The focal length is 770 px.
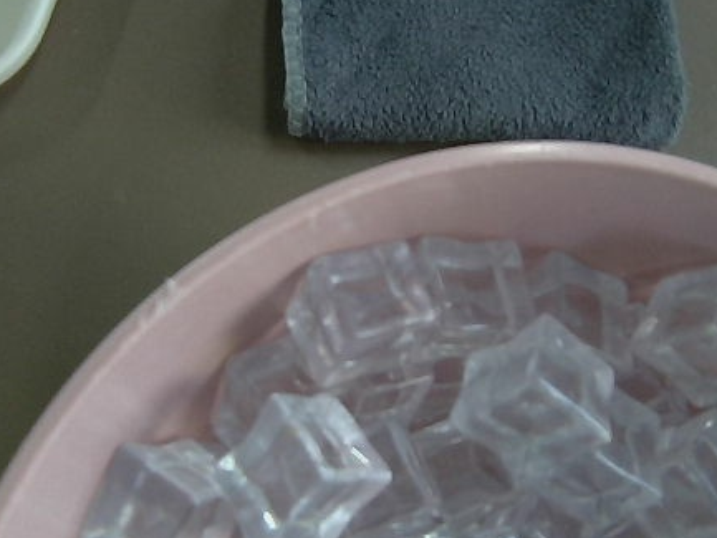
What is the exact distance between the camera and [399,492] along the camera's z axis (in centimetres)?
16.1

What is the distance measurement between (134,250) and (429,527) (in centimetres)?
11.5

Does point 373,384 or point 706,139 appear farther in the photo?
point 706,139

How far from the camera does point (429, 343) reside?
162 millimetres

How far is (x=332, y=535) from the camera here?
0.516ft

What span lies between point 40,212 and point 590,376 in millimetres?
155

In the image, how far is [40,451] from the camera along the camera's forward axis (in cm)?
11.4

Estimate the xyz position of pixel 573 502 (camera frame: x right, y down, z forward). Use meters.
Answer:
(0.046, 0.050, 0.163)

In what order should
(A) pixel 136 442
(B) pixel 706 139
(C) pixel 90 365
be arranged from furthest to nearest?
(B) pixel 706 139, (A) pixel 136 442, (C) pixel 90 365

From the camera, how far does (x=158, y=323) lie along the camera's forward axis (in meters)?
0.121

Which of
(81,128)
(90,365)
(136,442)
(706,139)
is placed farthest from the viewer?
(706,139)

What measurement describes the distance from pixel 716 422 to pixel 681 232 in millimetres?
45

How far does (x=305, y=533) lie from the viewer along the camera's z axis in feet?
0.512

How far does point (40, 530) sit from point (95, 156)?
125 millimetres

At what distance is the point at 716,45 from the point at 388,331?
0.173 m

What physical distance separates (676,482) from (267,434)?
0.289 ft

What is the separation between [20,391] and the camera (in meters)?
0.209

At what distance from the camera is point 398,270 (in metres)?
0.157

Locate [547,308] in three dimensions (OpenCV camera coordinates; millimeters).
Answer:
(41, 9, 167)

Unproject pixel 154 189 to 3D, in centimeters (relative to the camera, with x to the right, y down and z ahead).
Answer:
(-5.9, -2.3, 22.4)

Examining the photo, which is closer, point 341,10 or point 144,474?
point 144,474

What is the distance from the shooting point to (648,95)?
0.230m

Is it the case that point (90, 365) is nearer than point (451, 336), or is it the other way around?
point (90, 365)
